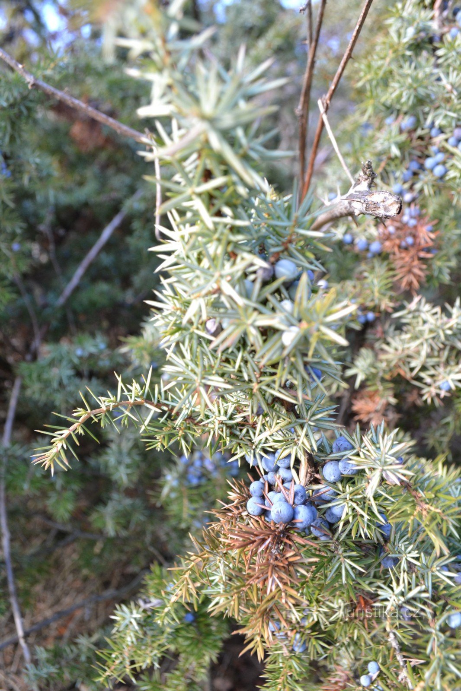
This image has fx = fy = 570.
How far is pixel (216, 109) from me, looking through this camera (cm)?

around 15.6 centimeters

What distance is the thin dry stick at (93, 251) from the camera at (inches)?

around 18.7 inches

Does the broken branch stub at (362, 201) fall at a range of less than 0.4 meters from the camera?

yep

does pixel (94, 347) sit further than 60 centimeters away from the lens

nope

